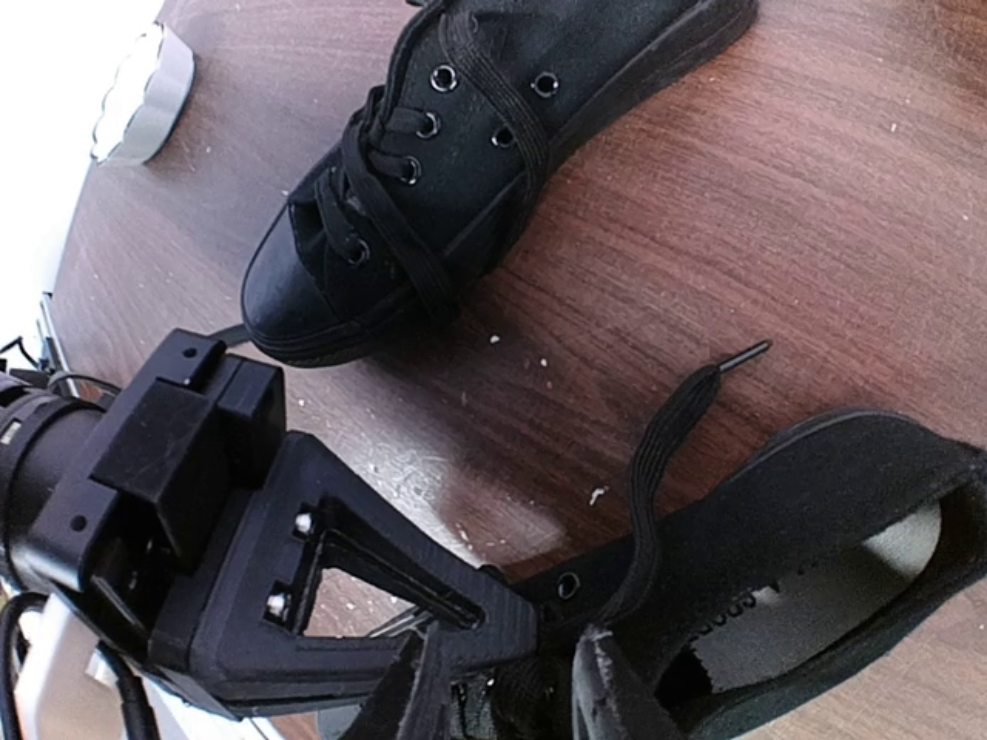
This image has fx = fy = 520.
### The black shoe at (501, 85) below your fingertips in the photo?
no

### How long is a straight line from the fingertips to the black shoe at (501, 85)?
~5.3 in

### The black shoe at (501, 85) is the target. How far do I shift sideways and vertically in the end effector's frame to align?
left 0.1 in and up 4.2 in

